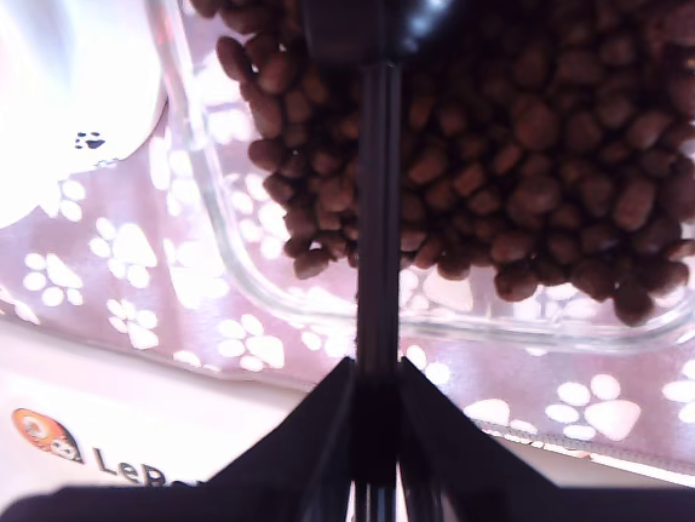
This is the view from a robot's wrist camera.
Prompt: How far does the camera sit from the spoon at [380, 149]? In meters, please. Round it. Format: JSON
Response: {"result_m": 0.12}

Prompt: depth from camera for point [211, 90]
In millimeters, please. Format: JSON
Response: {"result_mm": 191}

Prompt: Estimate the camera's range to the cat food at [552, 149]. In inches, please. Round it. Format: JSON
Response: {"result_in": 5}

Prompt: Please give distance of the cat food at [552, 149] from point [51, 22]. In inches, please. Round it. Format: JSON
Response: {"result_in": 5}

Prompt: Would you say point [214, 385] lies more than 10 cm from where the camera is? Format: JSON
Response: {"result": true}

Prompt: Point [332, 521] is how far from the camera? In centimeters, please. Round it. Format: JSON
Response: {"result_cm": 10}

